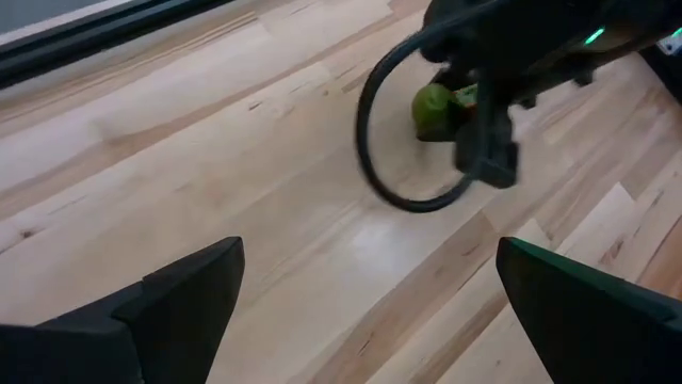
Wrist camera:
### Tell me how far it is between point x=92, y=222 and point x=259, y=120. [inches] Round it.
6 inches

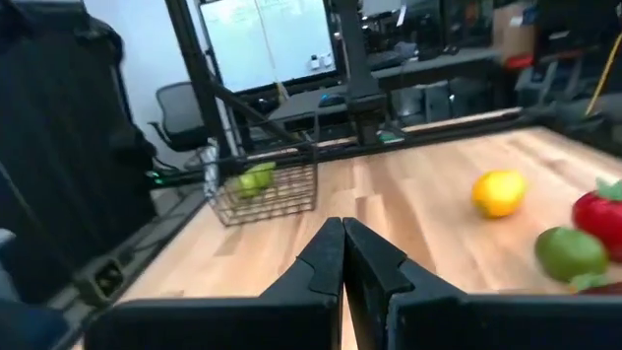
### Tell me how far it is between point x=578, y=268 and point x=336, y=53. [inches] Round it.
129 inches

